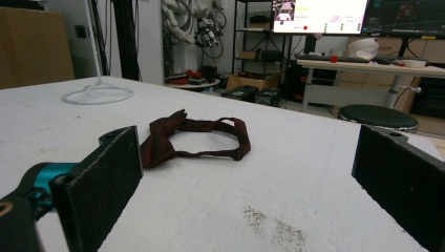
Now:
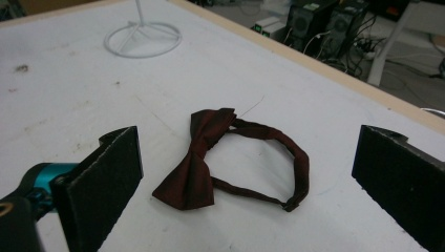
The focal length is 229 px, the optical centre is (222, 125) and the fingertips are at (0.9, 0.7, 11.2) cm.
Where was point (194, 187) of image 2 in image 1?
[158, 148]
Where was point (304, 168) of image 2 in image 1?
[242, 128]
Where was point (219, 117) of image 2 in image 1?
[173, 115]
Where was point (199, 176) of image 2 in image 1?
[163, 142]
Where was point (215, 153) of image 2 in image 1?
[173, 141]
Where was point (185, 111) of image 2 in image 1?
[143, 125]
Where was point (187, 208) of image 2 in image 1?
[154, 164]
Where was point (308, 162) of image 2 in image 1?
[244, 124]
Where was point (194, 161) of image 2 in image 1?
[157, 136]
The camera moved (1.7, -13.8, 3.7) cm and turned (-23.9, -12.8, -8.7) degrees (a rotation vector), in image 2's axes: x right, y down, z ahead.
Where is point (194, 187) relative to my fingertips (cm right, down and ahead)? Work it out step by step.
Same point in image 1: (158, 148)
Lens distortion: small
Corrected for the turn = (158, 148) rotated by (23.9, 12.8, 8.7) degrees = (214, 44)
Shift in y = 44 - 187 = -143 px
Pixels from centre = 44 - 125 = -81 px
Depth = (focal length * move down - pixels from centre * move ahead) / shift = (229 * (-13.8) - (-81) * 3.7) / (-143) = (-3160.2 - (-299.7)) / (-143) = -2860.5 / (-143) = 20.0 cm
Right of the camera = (x - centre x) * depth / focal length = (194 - 222) * 20.0 / 229 = -2.4 cm
Down from the camera = (y - centre y) * depth / focal length = (187 - 125) * 20.0 / 229 = 5.4 cm
From the fingertips = (right, down, depth) - fingertips = (-2.4, 5.4, 20.0) - (0.9, 0.7, 11.2) = (-3.3, 4.7, 8.8) cm
Between the fingers? no
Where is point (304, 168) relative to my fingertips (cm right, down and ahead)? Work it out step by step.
Same point in image 1: (242, 128)
Lens distortion: small
Corrected for the turn = (242, 128) rotated by (23.9, 12.8, 8.7) degrees = (307, 33)
Shift in y = 33 - 168 = -135 px
Pixels from centre = 33 - 125 = -92 px
Depth = (focal length * move down - pixels from centre * move ahead) / shift = (229 * (-13.8) - (-92) * 3.7) / (-135) = (-3160.2 - (-340.4)) / (-135) = -2819.8 / (-135) = 20.9 cm
Right of the camera = (x - centre x) * depth / focal length = (304 - 222) * 20.9 / 229 = 7.5 cm
Down from the camera = (y - centre y) * depth / focal length = (168 - 125) * 20.9 / 229 = 3.9 cm
From the fingertips = (right, down, depth) - fingertips = (7.5, 3.9, 20.9) - (0.9, 0.7, 11.2) = (6.6, 3.2, 9.7) cm
Between the fingers? no
